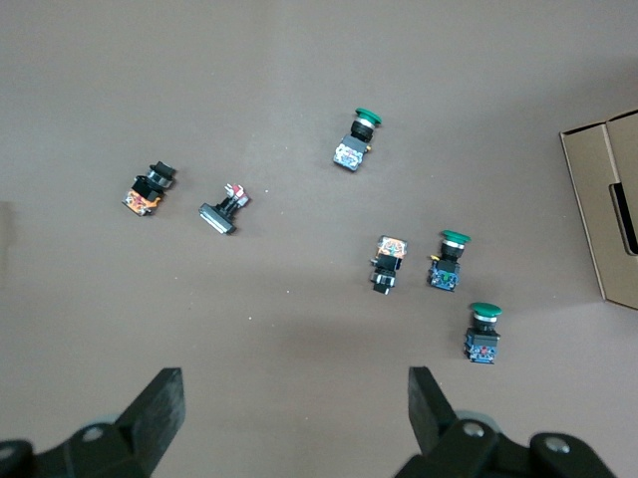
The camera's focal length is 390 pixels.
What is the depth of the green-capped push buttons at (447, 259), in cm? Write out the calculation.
True size ≈ 7.7 cm
Edges: (439, 288), (455, 232)
Apparent size = sqrt((455 - 439)^2 + (288 - 232)^2) = 58 px
Distance = focal length * true size / apparent size = 390 * 7.7 / 58 = 51.8 cm
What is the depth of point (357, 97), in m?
0.53
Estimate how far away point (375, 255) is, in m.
0.54
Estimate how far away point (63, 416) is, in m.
0.58
